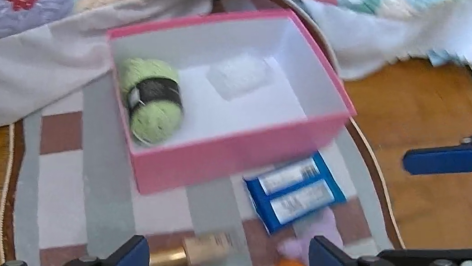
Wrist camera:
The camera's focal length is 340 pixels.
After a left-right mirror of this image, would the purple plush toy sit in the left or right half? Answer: Left
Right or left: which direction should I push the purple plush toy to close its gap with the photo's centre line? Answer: Left
